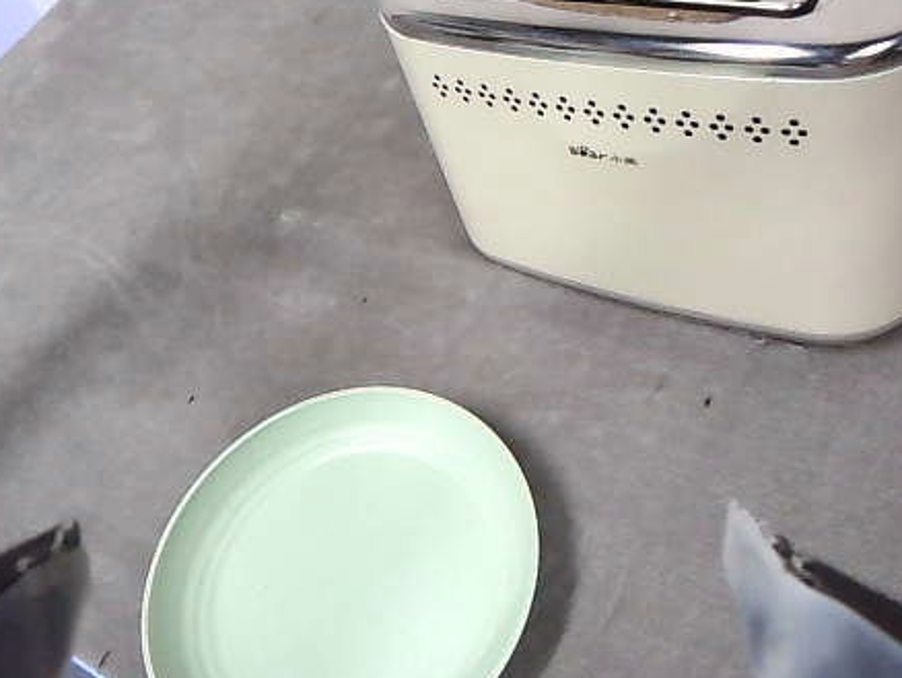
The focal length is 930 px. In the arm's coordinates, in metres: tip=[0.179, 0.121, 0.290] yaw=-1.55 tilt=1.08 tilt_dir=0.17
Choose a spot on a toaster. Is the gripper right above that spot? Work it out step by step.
Toaster: pixel (750, 163)
Spot straight below the gripper: below the picture
Gap right in the picture ≈ 0.096 m
Gap up in the picture ≈ 0.230 m
Picture right, in the arm's axes = (cos(yaw), sin(yaw)) = (cos(-1.55), sin(-1.55)) = (0.021, -1.000)
Picture up, in the arm's axes = (-sin(yaw), cos(yaw)) = (1.000, 0.021)
Move = gap right × picture right + gap up × picture up = 0.096 × (0.021, -1.000) + 0.230 × (1.000, 0.021) = (0.232, -0.091) m
New position = tip + move = (0.179, 0.121) + (0.232, -0.091) = (0.411, 0.030) m
Distance to move = √(0.232² + (-0.091)²) = 0.249 m
Lined up (within 0.02 m)? 0.249 ≥ 0.02, so no
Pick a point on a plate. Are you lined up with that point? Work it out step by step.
Plate: pixel (342, 578)
Spot straight below the gripper: below the picture
Gap right in the picture ≈ -0.112 m
Gap up in the picture ≈ 0.144 m
Picture right, in the arm's axes = (cos(yaw), sin(yaw)) = (cos(-1.55), sin(-1.55)) = (0.021, -1.000)
Picture up, in the arm's axes = (-sin(yaw), cos(yaw)) = (1.000, 0.021)
Move = gap right × picture right + gap up × picture up = -0.112 × (0.021, -1.000) + 0.144 × (1.000, 0.021) = (0.142, 0.115) m
New position = tip + move = (0.179, 0.121) + (0.142, 0.115) = (0.321, 0.236) m
Distance to move = √(0.142² + 0.115²) = 0.183 m
Lined up (within 0.02 m)? 0.183 ≥ 0.02, so no
